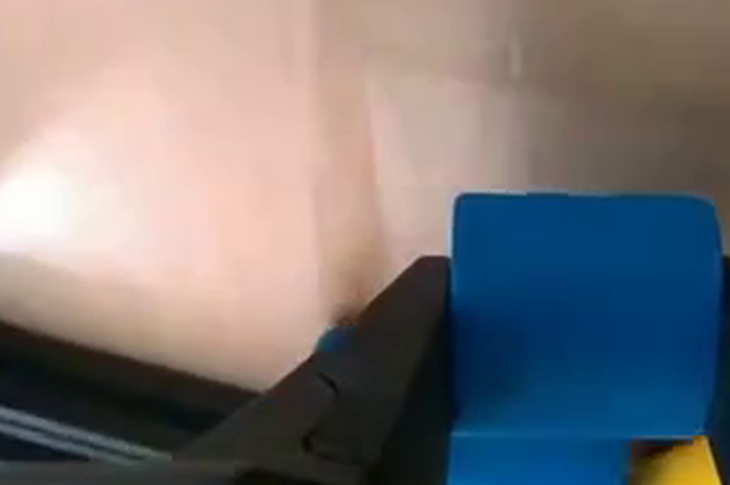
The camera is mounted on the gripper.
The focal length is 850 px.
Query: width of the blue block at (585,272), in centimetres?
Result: About 2.9 cm.
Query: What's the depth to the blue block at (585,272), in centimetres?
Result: About 9.0 cm.
